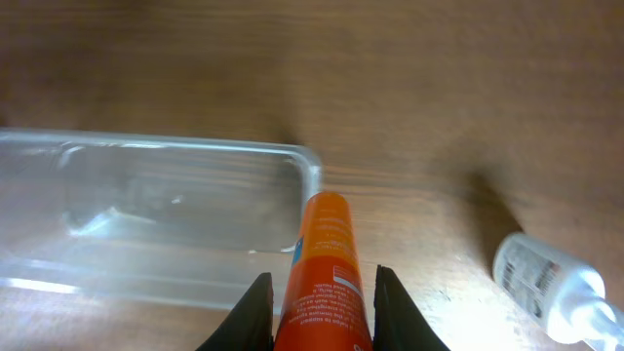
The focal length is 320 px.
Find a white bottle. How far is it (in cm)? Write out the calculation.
Pixel: (553, 284)
Edge pixels: (535, 320), (589, 266)
Span in the image = √((589 − 535)² + (320 − 266)²) = 76 px
Physical span ≈ 5.9 cm
Distance from the camera = focal length × physical span / span in the image = 320 × 5.9 / 76 = 24.8 cm
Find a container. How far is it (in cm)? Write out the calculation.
Pixel: (152, 218)
Edge pixels: (149, 300), (161, 136)
Span in the image = √((161 − 149)² + (300 − 136)²) = 164 px
Physical span ≈ 19.2 cm
Distance from the camera = focal length × physical span / span in the image = 320 × 19.2 / 164 = 37.5 cm
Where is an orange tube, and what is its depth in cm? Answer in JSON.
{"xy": [324, 326], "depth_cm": 7.6}
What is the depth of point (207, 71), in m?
0.337
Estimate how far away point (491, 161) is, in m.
0.317
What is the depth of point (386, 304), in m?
0.075
